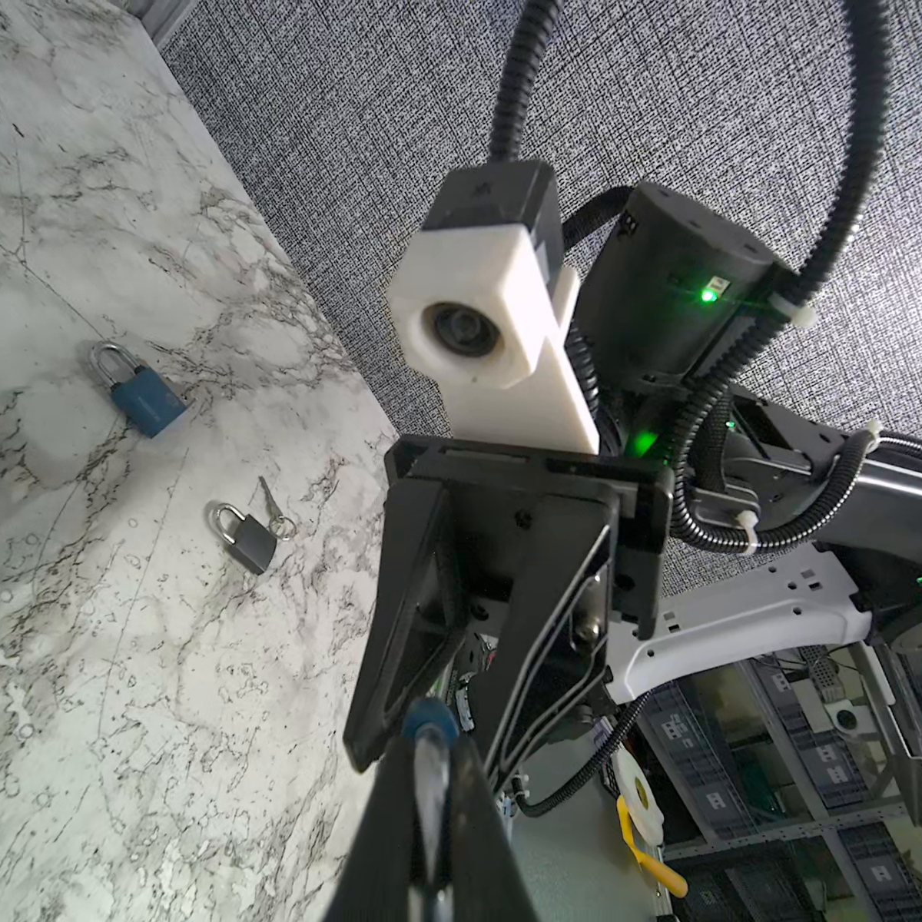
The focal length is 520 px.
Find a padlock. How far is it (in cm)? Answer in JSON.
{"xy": [145, 398], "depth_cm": 32.9}
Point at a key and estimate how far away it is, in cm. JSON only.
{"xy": [283, 526], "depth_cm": 40.9}
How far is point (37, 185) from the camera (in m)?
0.349
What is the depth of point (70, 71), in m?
0.432
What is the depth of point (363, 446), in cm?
58.1
